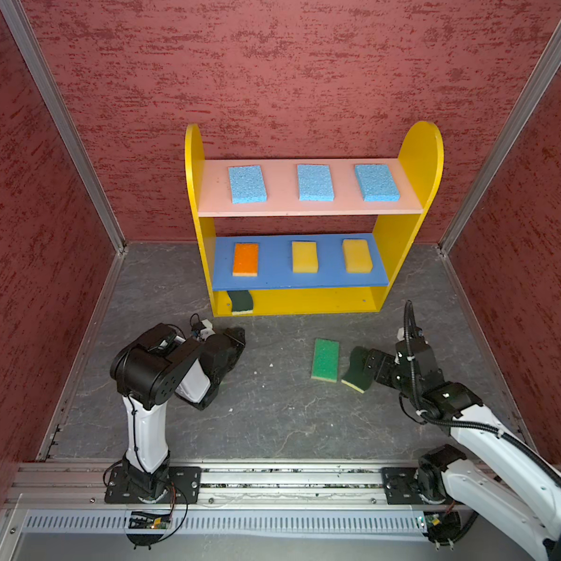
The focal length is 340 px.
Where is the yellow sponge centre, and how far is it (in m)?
(356, 254), 0.984 m
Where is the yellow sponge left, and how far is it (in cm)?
(304, 254), 97.5 cm
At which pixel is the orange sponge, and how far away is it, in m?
(246, 256), 0.985 m
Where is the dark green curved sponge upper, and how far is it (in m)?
(359, 376), 0.917 m
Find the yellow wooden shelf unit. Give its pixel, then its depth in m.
(301, 236), 1.031 m
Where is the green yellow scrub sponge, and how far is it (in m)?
(325, 366), 0.926 m
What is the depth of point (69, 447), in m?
0.816
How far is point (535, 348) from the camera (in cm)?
85.7
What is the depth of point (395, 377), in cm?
72.2
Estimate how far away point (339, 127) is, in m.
0.924
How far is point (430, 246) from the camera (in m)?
1.238
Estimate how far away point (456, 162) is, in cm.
101.4
